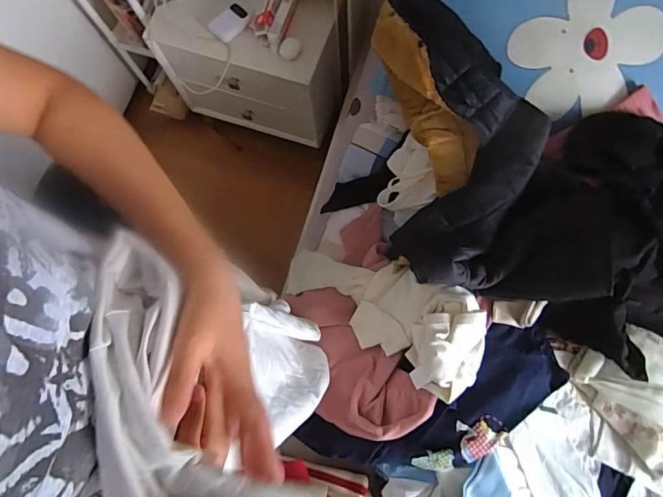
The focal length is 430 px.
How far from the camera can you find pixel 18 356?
212 millimetres

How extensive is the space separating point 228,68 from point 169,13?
0.190 metres

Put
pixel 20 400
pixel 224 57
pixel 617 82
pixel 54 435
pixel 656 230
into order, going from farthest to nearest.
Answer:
pixel 224 57 → pixel 617 82 → pixel 656 230 → pixel 54 435 → pixel 20 400

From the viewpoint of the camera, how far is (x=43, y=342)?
22.9 cm

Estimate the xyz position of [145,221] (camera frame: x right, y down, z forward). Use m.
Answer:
(-0.156, -0.023, 0.373)

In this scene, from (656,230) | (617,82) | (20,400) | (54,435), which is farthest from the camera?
(617,82)

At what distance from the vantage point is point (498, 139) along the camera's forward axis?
28.68 inches

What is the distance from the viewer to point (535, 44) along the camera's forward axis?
0.723m

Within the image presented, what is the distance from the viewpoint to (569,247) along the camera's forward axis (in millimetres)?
719

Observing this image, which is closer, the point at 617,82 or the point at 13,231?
the point at 13,231

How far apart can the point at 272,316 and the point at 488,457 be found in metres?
0.431

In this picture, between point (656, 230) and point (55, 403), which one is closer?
point (55, 403)

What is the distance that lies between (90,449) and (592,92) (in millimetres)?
840

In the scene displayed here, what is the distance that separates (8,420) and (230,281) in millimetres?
157

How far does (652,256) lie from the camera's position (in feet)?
2.229

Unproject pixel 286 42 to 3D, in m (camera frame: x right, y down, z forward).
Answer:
(-0.105, -0.495, 1.040)

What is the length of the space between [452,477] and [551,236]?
0.439 m

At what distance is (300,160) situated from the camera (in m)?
1.447

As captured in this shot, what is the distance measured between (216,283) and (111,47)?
4.044 ft

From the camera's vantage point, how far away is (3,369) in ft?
0.667

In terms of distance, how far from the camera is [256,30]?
105.2 centimetres

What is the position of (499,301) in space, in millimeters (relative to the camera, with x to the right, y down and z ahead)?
(312, 99, 779)
